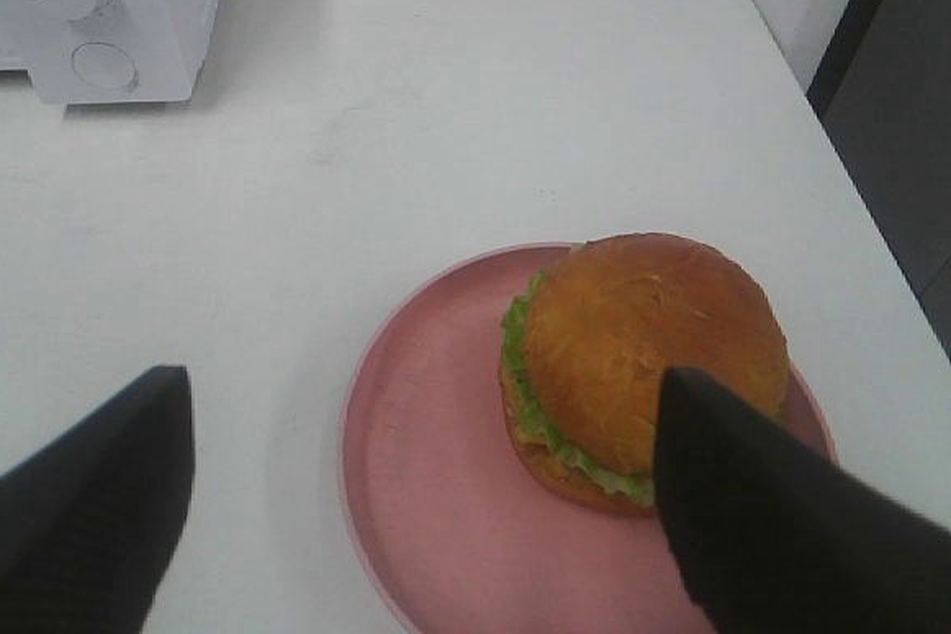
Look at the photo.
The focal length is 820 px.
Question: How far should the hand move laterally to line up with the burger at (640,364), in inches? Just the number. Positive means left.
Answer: -3

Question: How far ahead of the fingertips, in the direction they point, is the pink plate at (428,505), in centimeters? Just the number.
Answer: 18

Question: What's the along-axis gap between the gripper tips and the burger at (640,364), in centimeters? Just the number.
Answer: 15

